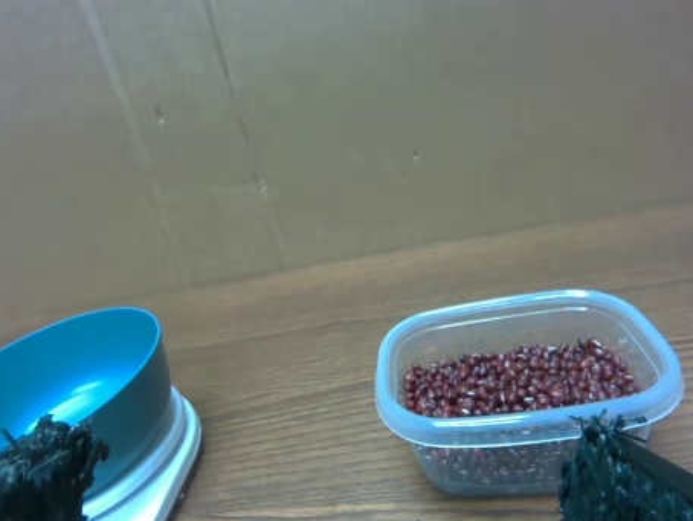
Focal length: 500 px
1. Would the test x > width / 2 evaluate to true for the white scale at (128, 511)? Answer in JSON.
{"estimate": "no"}
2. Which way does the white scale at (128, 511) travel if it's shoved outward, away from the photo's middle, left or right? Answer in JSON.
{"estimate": "left"}
